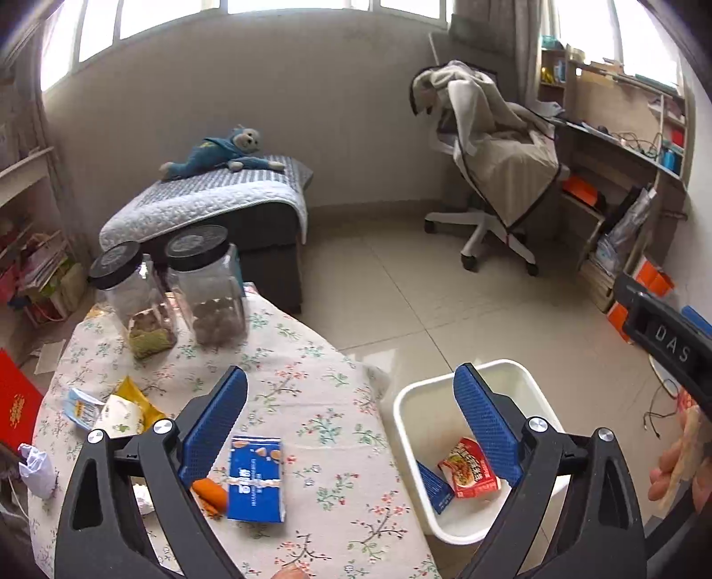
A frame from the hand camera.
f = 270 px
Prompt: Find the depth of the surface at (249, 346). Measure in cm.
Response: The surface at (249, 346) has a depth from the camera of 38.0 cm.

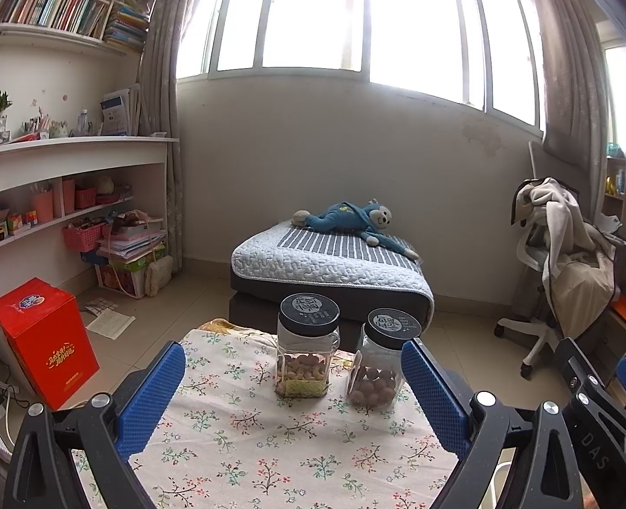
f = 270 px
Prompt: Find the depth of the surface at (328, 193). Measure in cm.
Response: The surface at (328, 193) has a depth from the camera of 121.3 cm.

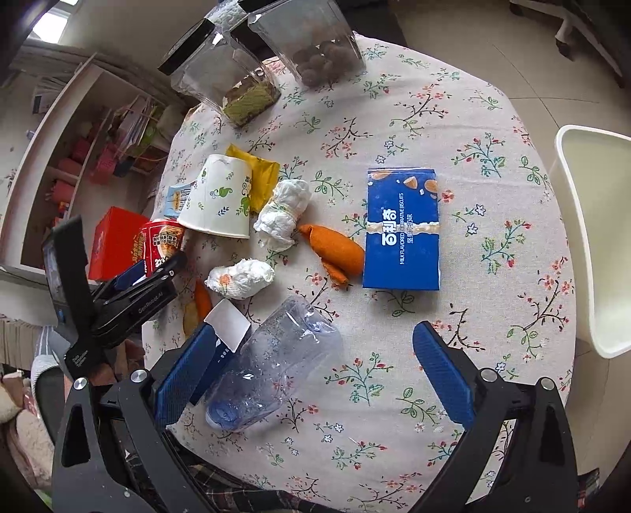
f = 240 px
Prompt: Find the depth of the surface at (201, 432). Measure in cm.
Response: The surface at (201, 432) has a depth from the camera of 25.5 cm.

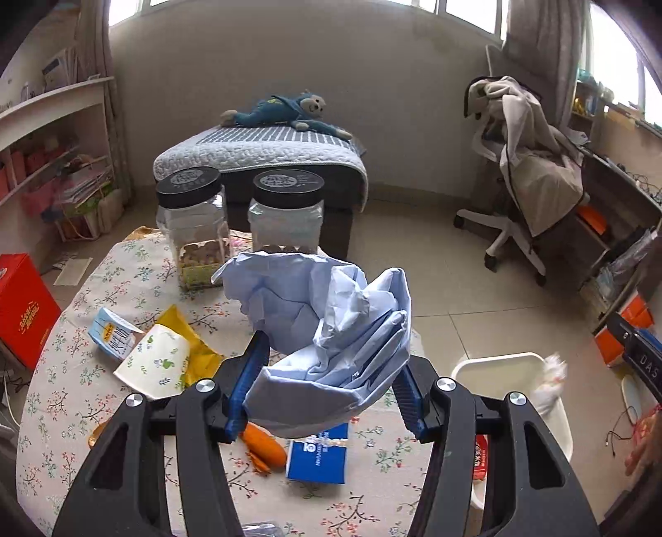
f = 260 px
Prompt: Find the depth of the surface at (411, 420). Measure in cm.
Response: The surface at (411, 420) has a depth from the camera of 7.2 cm.

